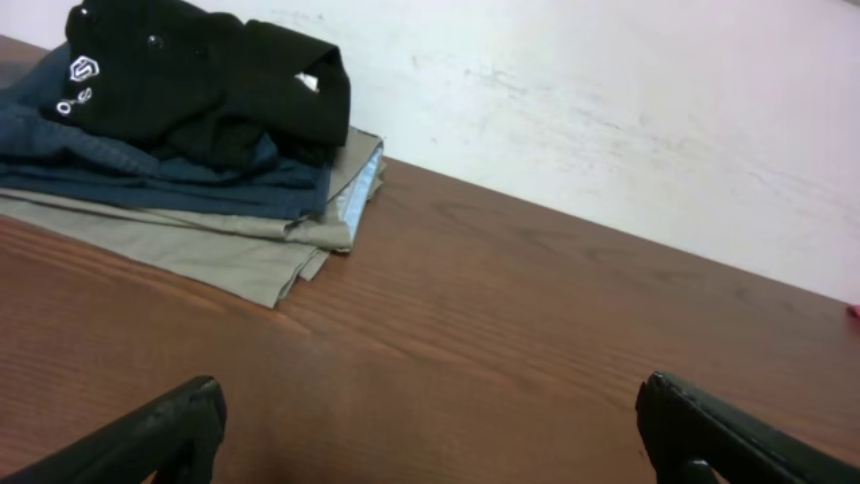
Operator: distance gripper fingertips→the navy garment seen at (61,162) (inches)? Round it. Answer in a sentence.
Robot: From the fingertips, the distance to the navy garment seen at (61,162) comes to 14 inches.
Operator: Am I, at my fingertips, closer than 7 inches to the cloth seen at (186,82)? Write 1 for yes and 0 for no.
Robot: 0
